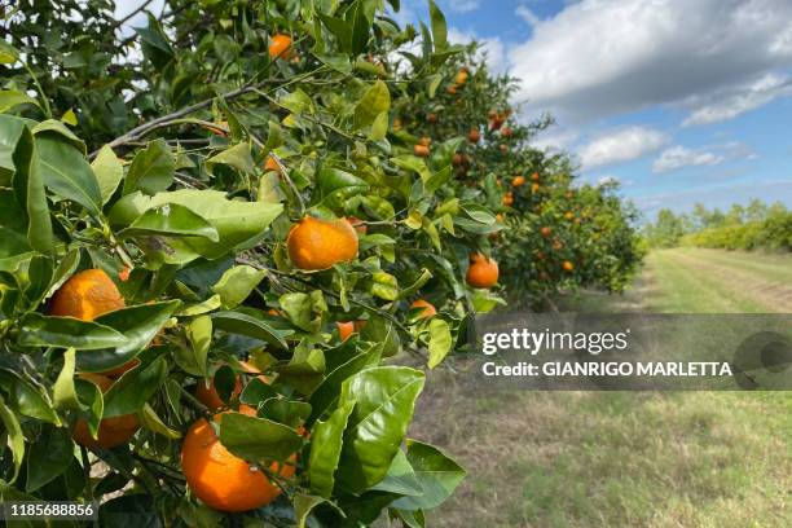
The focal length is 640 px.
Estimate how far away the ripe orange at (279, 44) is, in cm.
155.4
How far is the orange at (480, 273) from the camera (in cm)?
160.1
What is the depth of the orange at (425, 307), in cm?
115.6
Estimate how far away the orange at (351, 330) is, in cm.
112.8
